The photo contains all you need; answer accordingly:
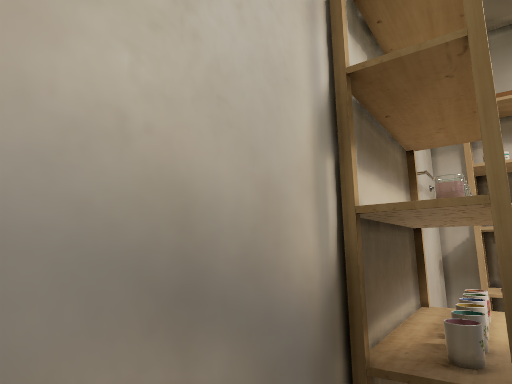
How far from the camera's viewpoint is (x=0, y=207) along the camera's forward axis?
0.28 meters

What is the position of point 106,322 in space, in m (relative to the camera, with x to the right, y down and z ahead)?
(-0.149, 0.130, 0.337)

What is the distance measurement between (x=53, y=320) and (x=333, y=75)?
893 millimetres

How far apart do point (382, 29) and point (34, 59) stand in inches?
52.87

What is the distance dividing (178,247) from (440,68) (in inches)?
33.51

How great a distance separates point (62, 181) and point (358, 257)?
69.6cm

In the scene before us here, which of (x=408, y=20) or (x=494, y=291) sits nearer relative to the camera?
(x=408, y=20)

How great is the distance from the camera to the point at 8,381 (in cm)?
26.7

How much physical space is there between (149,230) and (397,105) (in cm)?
100.3

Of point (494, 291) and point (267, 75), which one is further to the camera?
point (494, 291)

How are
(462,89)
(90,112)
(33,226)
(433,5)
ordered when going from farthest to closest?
(433,5)
(462,89)
(90,112)
(33,226)

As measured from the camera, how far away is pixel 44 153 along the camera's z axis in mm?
307

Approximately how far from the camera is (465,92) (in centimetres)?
103.9

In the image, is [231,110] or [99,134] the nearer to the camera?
[99,134]

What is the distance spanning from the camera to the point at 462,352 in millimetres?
769

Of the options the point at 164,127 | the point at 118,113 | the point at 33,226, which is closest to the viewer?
the point at 33,226

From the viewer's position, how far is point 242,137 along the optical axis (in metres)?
0.56

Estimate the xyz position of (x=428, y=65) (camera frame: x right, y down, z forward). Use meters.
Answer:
(0.449, -0.330, 0.879)

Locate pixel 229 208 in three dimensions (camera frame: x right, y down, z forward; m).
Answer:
(-0.040, 0.025, 0.515)

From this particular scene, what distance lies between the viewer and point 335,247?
0.83 meters

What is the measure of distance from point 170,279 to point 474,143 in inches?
101.62

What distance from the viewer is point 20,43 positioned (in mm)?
301

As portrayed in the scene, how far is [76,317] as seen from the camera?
314 millimetres
